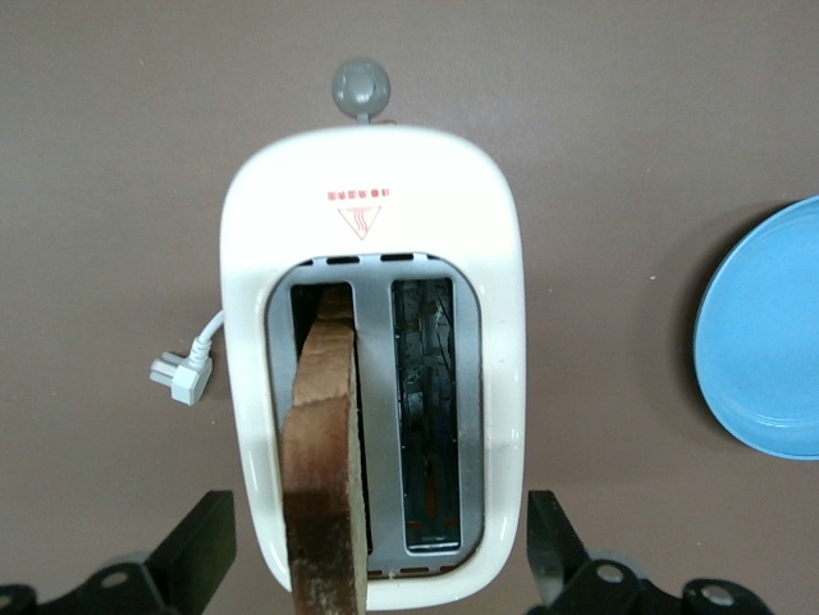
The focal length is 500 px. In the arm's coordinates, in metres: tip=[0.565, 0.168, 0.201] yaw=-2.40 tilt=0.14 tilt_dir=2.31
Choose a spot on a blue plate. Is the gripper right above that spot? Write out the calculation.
Blue plate: pixel (758, 320)
Where the gripper would land: (390, 425)
Offset right in the picture ~ 0.267 m
Offset up in the picture ~ 0.002 m
Picture right, in the arm's axes = (cos(yaw), sin(yaw)) = (cos(-2.40), sin(-2.40)) = (-0.737, -0.675)
Picture up, in the arm's axes = (-sin(yaw), cos(yaw)) = (0.675, -0.737)
Move = offset right * picture right + offset up * picture up = 0.267 * (-0.737, -0.675) + 0.002 * (0.675, -0.737) = (-0.195, -0.182) m
New position = tip + move = (0.565, 0.168) + (-0.195, -0.182) = (0.370, -0.014) m
Distance to move = sqrt((-0.195)**2 + (-0.182)**2) = 0.267 m
Lined up (within 0.02 m)? 0.267 >= 0.02, so no
